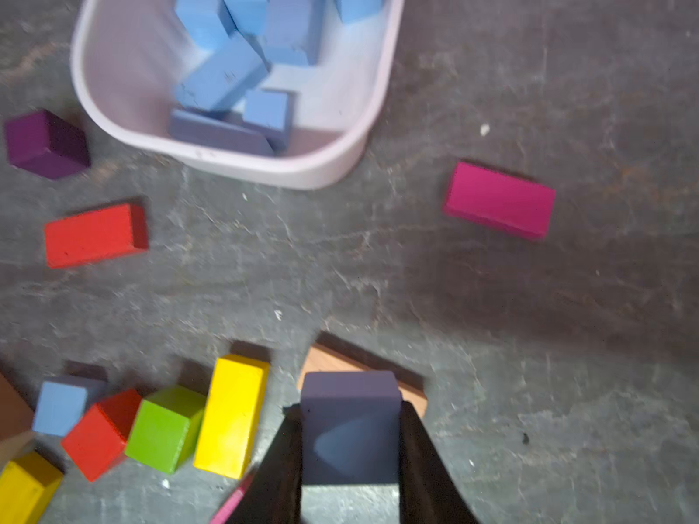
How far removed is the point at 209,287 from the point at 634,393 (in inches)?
10.82

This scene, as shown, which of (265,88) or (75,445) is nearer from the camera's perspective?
(75,445)

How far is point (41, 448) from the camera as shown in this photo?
0.193 meters

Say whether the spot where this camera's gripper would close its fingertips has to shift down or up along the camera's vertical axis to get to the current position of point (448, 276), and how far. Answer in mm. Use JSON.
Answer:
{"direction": "up", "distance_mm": 41}

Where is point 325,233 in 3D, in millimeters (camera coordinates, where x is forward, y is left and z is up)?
(199, 17, 18)

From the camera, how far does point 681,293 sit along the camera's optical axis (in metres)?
0.186

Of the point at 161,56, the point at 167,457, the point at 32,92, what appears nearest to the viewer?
the point at 167,457

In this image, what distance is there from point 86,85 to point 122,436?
176 millimetres

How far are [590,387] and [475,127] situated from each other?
0.557 ft

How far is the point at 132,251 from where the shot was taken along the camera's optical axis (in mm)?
198

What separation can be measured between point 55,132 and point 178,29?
0.104 metres

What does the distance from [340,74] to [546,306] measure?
20.1 centimetres

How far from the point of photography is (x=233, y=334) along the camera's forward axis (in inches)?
7.69

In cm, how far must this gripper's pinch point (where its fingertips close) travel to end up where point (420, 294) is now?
11.2

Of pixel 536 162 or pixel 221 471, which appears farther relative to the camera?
pixel 536 162

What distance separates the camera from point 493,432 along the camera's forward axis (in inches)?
7.21

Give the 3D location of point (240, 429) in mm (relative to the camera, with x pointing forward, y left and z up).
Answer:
(175, 65, -93)

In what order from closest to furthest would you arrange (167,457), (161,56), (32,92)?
1. (167,457)
2. (161,56)
3. (32,92)

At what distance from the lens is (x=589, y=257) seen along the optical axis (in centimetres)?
19.1

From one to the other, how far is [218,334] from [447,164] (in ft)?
0.617

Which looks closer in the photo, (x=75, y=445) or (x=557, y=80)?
(x=75, y=445)

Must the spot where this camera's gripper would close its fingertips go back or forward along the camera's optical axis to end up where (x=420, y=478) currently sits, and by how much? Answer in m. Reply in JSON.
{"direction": "back", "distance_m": 0.029}

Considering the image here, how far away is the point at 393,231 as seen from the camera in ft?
0.648

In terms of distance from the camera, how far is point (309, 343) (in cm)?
19.3

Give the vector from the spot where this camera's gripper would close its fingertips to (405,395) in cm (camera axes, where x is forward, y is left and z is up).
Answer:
(7.7, -3.3, -2.3)

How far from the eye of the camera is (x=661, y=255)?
0.189 m

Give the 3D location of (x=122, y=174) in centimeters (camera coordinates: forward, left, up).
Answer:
(21.0, 16.5, 5.9)
